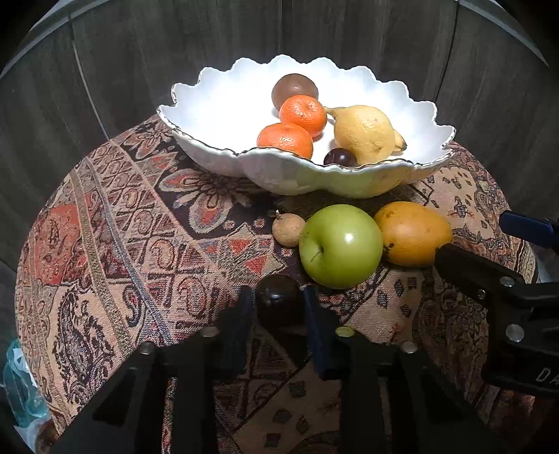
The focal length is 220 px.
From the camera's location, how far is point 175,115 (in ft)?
0.484

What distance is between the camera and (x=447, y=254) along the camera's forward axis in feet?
0.267

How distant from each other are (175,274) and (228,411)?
0.307 ft

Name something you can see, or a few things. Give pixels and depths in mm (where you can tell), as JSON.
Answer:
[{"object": "pale plastic bag", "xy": [21, 391]}, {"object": "green apple", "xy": [341, 246], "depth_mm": 102}, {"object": "small dark plum", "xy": [280, 300], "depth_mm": 107}, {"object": "yellow citrus", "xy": [363, 133], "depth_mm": 142}, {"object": "small brown fruit", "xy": [288, 231], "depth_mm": 133}, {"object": "mango", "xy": [412, 234], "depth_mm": 113}]

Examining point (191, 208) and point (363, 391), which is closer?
point (363, 391)

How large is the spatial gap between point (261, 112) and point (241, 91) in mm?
45

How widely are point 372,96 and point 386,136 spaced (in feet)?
0.465

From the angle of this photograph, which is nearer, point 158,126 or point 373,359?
point 373,359

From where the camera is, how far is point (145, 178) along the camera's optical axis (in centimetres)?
18.4

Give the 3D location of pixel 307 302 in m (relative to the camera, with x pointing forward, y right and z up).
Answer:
(0.103, 0.015, -0.033)

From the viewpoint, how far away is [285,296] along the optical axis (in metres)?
0.108

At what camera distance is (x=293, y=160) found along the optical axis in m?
0.093

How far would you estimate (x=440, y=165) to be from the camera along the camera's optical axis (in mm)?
108

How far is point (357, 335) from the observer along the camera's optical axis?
2.94 inches

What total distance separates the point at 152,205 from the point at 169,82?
1.034 ft

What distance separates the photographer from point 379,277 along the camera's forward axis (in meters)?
0.131

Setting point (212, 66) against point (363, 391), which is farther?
point (212, 66)

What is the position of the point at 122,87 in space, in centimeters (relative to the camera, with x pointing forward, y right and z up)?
(23.6, -27.2, 26.5)
